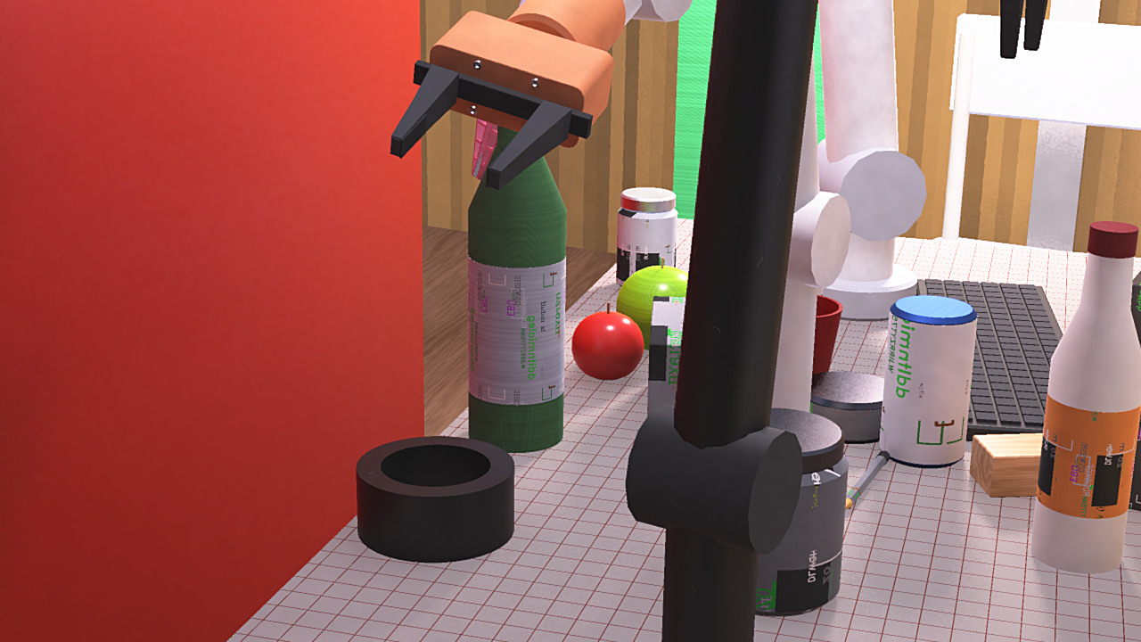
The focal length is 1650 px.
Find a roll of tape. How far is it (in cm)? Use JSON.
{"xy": [435, 511], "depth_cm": 109.2}
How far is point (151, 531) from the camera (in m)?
1.547
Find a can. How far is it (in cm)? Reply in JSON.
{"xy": [927, 381], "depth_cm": 125.1}
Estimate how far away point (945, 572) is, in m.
1.103
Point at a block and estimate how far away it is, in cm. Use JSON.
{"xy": [1006, 464], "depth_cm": 121.5}
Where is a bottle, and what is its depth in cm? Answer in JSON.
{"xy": [517, 309], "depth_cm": 125.7}
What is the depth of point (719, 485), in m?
0.730
